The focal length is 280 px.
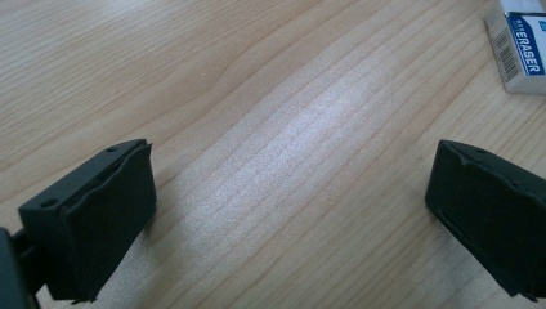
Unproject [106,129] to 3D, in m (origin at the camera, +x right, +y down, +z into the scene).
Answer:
(-0.064, -0.010, 0.106)

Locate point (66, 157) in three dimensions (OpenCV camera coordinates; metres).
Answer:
(-0.076, 0.001, 0.102)

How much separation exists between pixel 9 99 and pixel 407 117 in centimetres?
15.8

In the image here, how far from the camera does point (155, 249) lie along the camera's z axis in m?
0.091

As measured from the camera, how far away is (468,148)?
0.076 m

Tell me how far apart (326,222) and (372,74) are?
66 millimetres

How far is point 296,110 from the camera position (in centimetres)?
11.1

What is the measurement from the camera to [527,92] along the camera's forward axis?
113 millimetres

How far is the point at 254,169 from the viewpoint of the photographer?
101mm

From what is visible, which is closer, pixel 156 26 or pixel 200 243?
pixel 200 243

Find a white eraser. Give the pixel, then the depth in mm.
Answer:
(523, 44), 111 mm

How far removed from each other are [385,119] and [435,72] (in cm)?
3.4

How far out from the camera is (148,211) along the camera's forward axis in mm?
89

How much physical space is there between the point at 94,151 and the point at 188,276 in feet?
0.189

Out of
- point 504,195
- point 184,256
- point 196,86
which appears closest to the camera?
point 504,195

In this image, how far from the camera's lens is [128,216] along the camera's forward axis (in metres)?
0.072

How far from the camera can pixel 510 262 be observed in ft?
0.203

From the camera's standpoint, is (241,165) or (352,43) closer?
(241,165)
